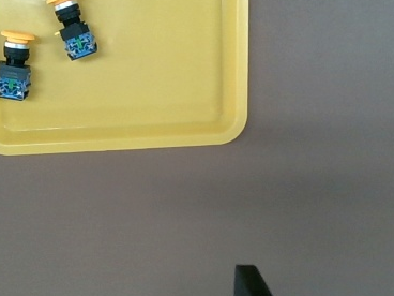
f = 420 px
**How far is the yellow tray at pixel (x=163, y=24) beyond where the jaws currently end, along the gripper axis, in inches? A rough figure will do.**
About 15in

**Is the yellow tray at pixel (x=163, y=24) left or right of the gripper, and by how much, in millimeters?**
Right 38mm

